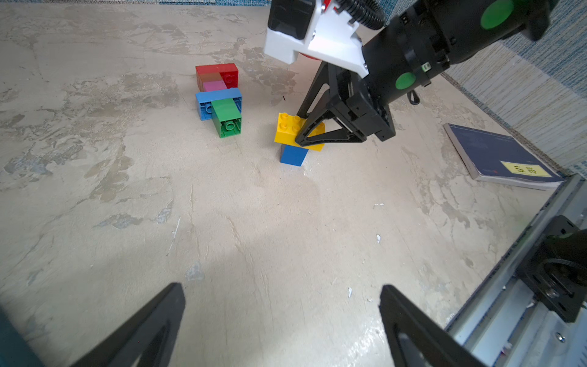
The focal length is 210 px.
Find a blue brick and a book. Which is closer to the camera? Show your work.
Blue brick: at (292, 153), depth: about 27.9 cm
Book: at (496, 158), depth: about 39.9 cm
Compare the depths: 27.9 < 39.9
Answer: blue brick
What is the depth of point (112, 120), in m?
0.270
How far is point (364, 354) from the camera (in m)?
0.199
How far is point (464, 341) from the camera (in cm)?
22.4
